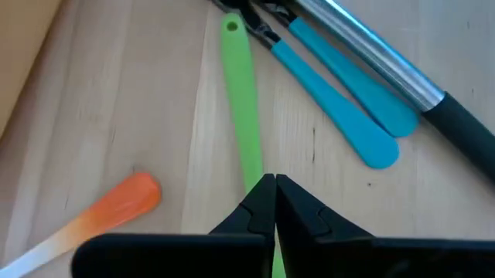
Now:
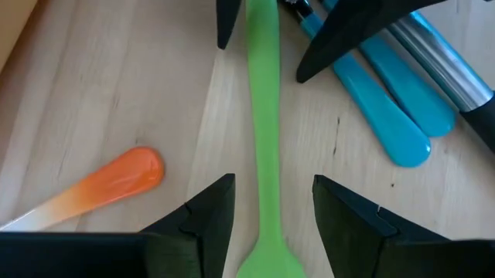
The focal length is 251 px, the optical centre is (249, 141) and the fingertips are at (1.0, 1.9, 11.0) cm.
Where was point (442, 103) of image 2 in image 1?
[404, 106]
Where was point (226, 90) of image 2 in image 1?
[210, 115]
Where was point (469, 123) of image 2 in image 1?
[430, 121]
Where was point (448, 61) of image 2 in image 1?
[403, 70]
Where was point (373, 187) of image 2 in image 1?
[352, 188]
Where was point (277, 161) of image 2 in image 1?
[261, 173]
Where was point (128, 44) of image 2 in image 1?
[120, 80]
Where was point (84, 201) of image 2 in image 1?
[91, 228]
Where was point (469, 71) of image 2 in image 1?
[422, 77]
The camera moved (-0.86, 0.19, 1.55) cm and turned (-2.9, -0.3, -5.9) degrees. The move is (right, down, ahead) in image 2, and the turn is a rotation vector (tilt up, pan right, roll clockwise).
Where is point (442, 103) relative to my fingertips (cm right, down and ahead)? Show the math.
Same point in image 1: (404, 106)
Lens distortion: small
Corrected for the turn = (404, 106) rotated by (2.9, 0.3, 5.9) degrees = (410, 109)
Shift in x = 410 - 442 = -32 px
Pixels from centre = 410 - 249 = 161 px
Depth = (focal length · move right - pixels from centre · move ahead) / shift = (251 · (-0.86) - 161 · 1.55) / (-32) = (-215.86 - 249.55) / (-32) = -465.41 / (-32) = 14.5 cm
Right of the camera ≈ 11.3 cm
Down from the camera ≈ -2.2 cm
From the fingertips = (right, down, depth) - fingertips = (11.3, -2.2, 14.5) - (1.0, 1.9, 11.0) = (10.3, -4.1, 3.5) cm
Between the fingers? no
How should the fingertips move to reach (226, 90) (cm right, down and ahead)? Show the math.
Same point in image 1: (210, 115)
Lens distortion: small
Corrected for the turn = (210, 115) rotated by (2.9, 0.3, 5.9) degrees = (215, 98)
Shift in x = 215 - 226 = -11 px
Pixels from centre = 215 - 249 = -34 px
Depth = (focal length · move right - pixels from centre · move ahead) / shift = (251 · (-0.86) - (-34) · 1.55) / (-11) = (-215.86 - (-52.7)) / (-11) = -163.16 / (-11) = 14.8 cm
Right of the camera = (x - centre x) · depth / focal length = (226 - 249) · 14.8 / 251 = -1.4 cm
Down from the camera = (y - centre y) · depth / focal length = (90 - 141) · 14.8 / 251 = -3.0 cm
From the fingertips = (right, down, depth) - fingertips = (-1.4, -3.0, 14.8) - (1.0, 1.9, 11.0) = (-2.4, -4.9, 3.8) cm
Between the fingers? no
